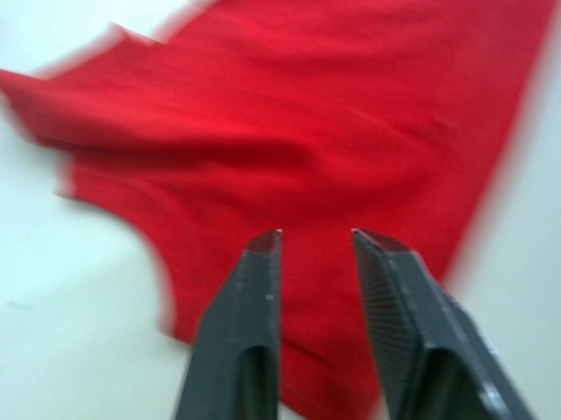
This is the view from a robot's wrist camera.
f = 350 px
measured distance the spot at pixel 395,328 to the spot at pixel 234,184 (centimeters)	13.2
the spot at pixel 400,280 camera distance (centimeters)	6.7
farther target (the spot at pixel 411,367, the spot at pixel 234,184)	spot at pixel 234,184
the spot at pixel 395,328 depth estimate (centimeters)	6.6
